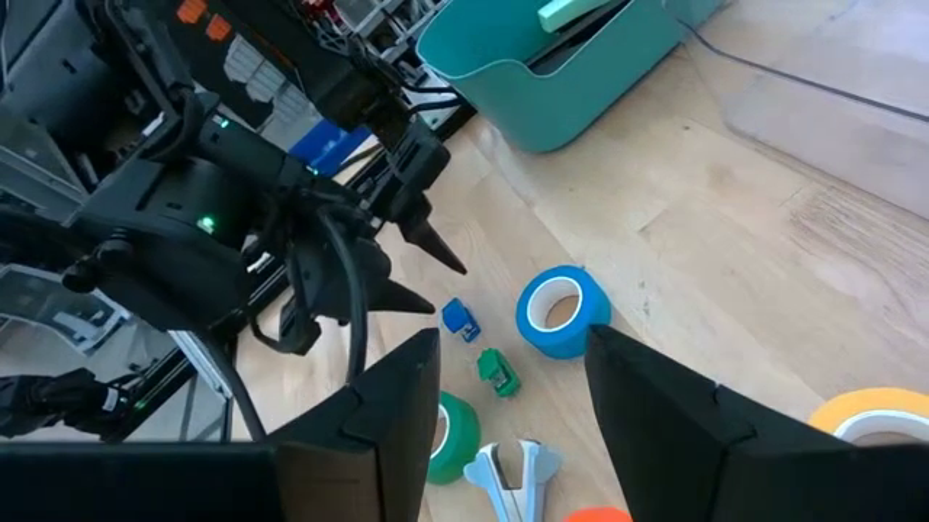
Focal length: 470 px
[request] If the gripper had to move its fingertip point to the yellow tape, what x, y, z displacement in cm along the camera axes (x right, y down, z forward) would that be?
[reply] (16.0, 4.3, 8.6)
